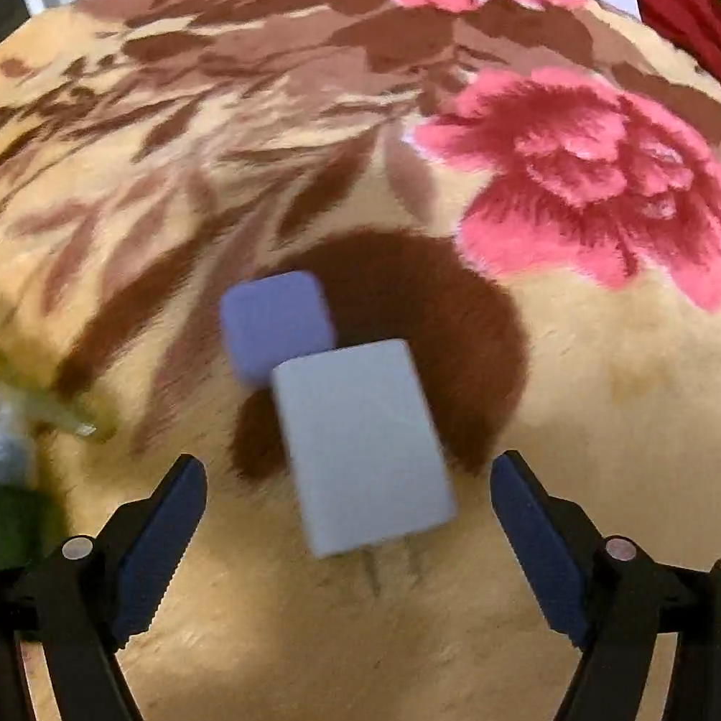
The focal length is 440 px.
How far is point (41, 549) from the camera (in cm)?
9.6
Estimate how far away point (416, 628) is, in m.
0.099
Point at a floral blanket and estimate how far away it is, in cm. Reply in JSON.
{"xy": [599, 429], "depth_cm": 12.6}
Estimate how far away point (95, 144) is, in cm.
18.7
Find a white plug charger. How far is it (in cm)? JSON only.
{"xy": [363, 442], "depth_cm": 10.9}
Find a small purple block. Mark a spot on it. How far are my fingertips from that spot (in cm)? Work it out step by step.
Where the fingertips would meet: pixel (350, 463), depth ≈ 13.1 cm
Small purple block: pixel (276, 318), depth ≈ 12.6 cm
Forward = object depth - fingertip depth = 12.6 - 13.1 = -0.5 cm
Right of the fingertips ≈ -2.1 cm
Down from the fingertips ≈ -4.3 cm
Distance = √(forward² + right² + down²) = √((-0.5)² + (-2.1)² + (-4.3)²) = 4.8 cm
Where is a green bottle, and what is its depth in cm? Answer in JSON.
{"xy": [4, 512], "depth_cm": 9.3}
